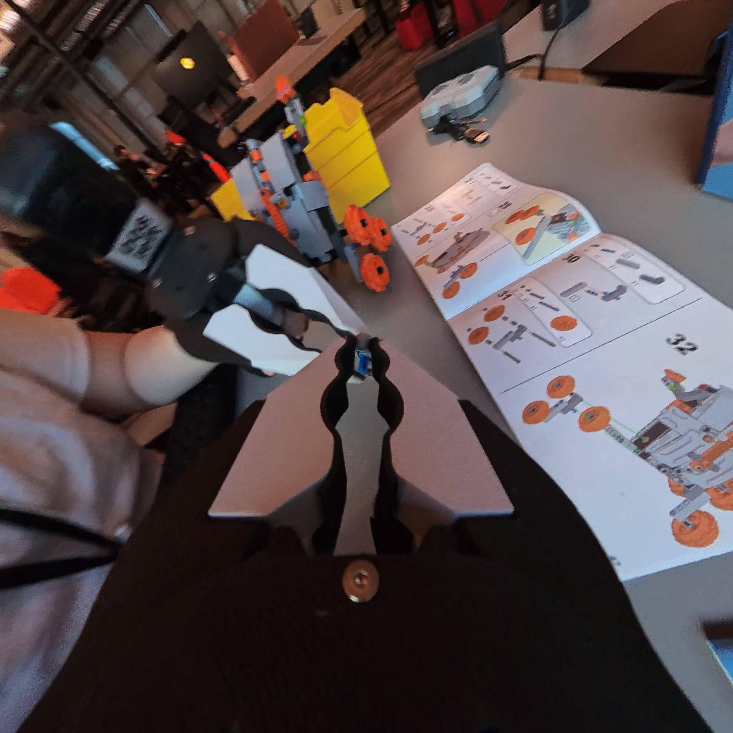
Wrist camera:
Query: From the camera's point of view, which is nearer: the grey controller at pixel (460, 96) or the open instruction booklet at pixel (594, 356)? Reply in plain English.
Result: Comparing the grey controller at pixel (460, 96) with the open instruction booklet at pixel (594, 356), the nearer to the camera is the open instruction booklet.
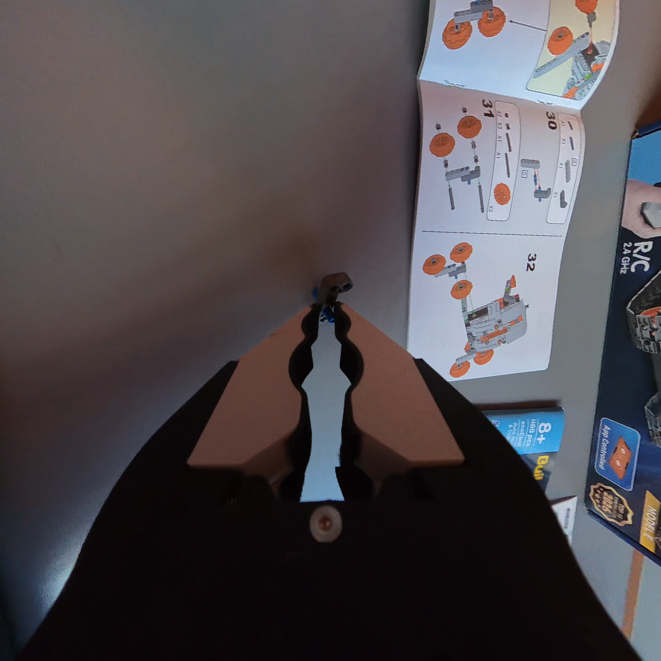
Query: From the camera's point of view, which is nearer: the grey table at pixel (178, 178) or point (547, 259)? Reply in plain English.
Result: Comparing the grey table at pixel (178, 178) with point (547, 259), the nearer to the camera is the grey table at pixel (178, 178).
